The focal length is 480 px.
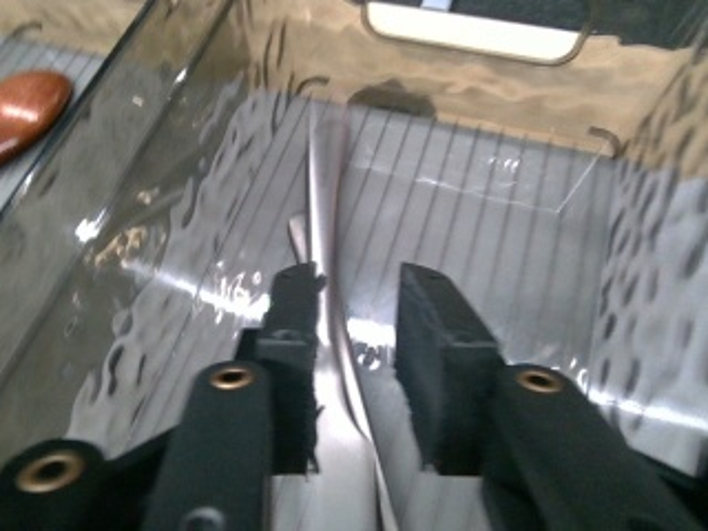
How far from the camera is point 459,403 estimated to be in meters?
0.071

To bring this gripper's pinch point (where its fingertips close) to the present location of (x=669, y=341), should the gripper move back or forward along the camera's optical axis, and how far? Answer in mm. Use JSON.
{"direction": "forward", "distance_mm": 19}

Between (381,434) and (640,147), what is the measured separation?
146mm

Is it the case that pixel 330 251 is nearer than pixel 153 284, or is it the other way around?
pixel 153 284

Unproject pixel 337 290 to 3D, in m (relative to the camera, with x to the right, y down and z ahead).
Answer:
(-0.007, 0.010, 0.188)

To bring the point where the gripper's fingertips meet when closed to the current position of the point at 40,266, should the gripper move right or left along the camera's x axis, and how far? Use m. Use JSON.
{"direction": "left", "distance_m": 0.092}

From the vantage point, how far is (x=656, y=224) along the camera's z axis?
0.525 feet

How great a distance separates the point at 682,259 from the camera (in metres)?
0.137

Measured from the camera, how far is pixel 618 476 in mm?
52

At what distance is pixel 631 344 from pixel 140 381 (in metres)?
0.164

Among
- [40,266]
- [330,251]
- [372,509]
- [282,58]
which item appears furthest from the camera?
[282,58]

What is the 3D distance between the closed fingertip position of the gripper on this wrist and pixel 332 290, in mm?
75

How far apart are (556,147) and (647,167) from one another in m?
0.044

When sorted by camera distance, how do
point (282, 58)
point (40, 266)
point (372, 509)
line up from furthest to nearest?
point (282, 58)
point (372, 509)
point (40, 266)

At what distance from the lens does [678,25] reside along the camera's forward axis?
16.9cm

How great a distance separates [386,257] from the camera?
196 mm

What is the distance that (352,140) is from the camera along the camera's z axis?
0.724ft

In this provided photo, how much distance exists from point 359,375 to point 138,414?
0.270ft

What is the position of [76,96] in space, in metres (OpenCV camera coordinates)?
(-0.145, -0.089, 0.238)

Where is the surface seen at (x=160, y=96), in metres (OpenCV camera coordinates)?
(-0.069, -0.061, 0.166)

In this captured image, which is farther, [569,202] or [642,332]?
[569,202]

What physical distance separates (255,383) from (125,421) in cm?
12.8

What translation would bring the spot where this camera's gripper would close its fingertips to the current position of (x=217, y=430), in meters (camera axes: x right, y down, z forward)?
(-0.015, 0.014, -0.055)

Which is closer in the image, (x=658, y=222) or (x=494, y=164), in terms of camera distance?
(x=658, y=222)

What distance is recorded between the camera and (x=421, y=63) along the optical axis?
0.211 metres

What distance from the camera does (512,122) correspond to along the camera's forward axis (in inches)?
8.61

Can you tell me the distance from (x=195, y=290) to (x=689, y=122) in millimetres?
177
